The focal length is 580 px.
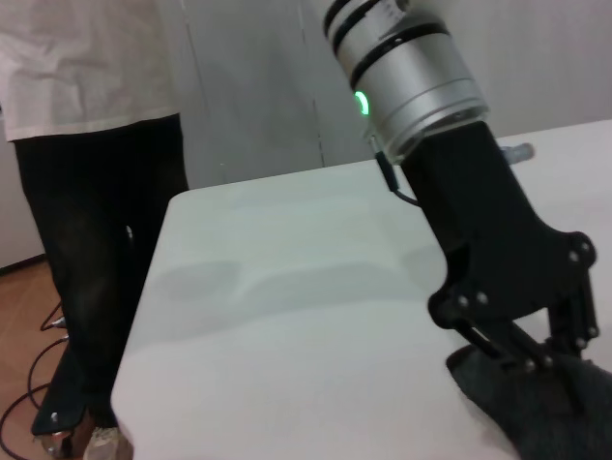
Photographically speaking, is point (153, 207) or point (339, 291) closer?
point (339, 291)

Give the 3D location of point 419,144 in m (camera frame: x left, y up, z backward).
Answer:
(-0.058, 0.043, -0.298)

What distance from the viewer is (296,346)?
0.415 m

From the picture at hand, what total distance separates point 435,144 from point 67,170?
1.001 metres

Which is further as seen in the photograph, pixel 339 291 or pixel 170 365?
pixel 339 291

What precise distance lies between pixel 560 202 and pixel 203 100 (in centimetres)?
155.0

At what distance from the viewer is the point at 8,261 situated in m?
2.286

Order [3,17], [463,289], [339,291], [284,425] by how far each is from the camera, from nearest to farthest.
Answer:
1. [463,289]
2. [284,425]
3. [339,291]
4. [3,17]

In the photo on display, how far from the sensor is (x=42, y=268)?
236.2 centimetres

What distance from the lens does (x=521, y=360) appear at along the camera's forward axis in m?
0.278

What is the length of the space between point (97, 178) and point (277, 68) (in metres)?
0.899

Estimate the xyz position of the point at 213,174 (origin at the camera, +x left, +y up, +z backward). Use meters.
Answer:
(0.326, 0.194, -2.063)

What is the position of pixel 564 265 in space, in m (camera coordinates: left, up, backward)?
(-0.127, -0.018, -0.289)

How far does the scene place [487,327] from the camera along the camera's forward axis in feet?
0.922

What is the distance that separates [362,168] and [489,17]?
0.810m

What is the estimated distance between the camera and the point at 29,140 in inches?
42.98

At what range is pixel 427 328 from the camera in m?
0.415

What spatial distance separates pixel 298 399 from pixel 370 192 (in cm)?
32.8

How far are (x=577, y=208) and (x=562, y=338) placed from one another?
28.1 cm

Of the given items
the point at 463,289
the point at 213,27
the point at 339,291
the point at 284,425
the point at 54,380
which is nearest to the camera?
the point at 463,289

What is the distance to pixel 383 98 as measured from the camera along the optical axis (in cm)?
30.4

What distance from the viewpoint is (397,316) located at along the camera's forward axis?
1.419 ft

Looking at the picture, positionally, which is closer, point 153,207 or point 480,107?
point 480,107
